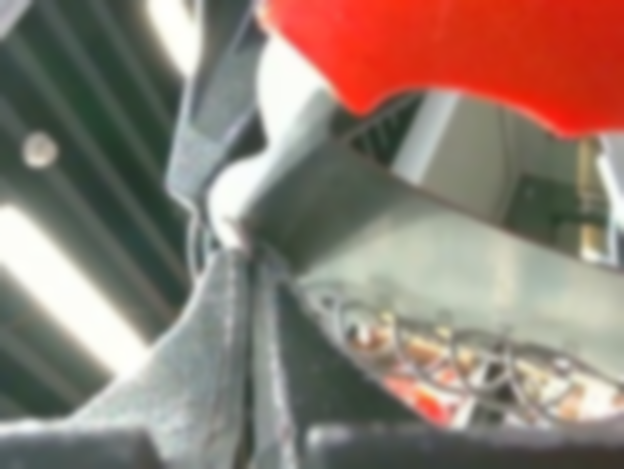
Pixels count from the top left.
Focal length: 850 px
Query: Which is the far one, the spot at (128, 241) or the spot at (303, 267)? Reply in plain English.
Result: The spot at (128, 241) is more distant.
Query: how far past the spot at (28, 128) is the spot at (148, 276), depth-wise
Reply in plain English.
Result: Approximately 745 mm.
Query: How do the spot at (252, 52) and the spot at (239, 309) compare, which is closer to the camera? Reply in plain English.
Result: Should be the spot at (239, 309).
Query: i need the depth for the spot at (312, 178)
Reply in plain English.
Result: 139 mm.
